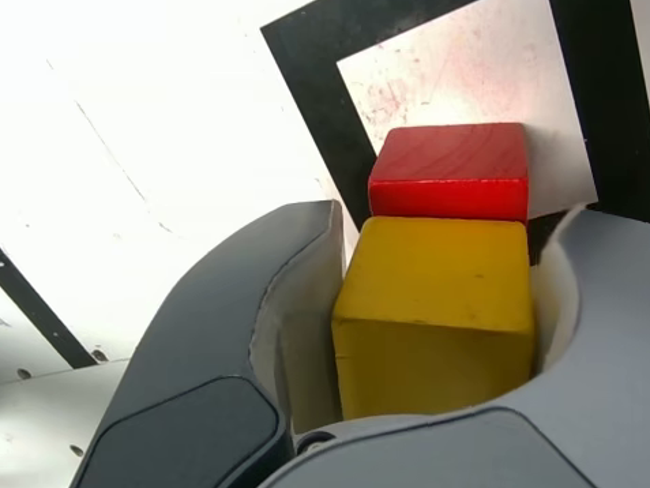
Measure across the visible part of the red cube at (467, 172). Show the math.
Real size ≈ 4.0 cm
Edges: (371, 172), (528, 172)
Size in the image = 528 - 371 = 157 px
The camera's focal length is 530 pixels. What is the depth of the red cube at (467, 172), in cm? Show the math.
Distance from the camera = focal length · real size / size in the image = 530 · 4.0 / 157 = 13.5 cm
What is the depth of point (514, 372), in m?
0.104
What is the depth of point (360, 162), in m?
0.179
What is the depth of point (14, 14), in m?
0.180
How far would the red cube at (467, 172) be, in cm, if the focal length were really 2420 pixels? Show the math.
Distance from the camera = focal length · real size / size in the image = 2420 · 4.0 / 157 = 61.7 cm
